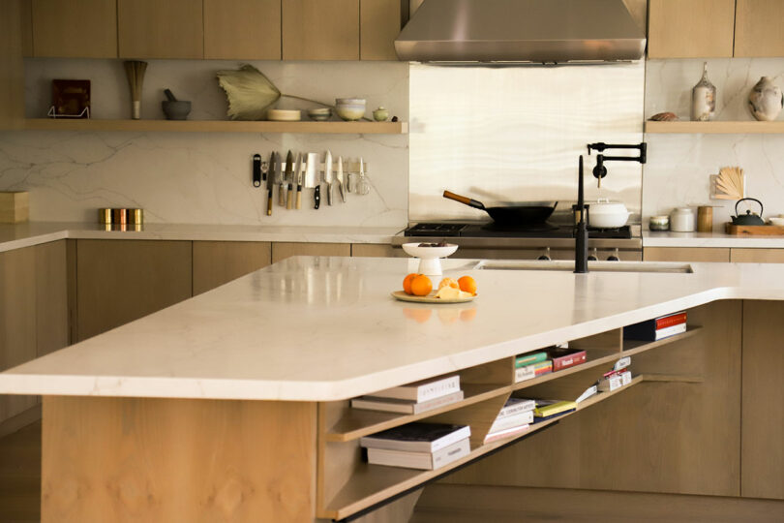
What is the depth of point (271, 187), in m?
5.44
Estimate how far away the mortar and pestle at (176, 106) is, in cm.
527.0
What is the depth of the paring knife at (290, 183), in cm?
547.3
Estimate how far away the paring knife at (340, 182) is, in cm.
543.4
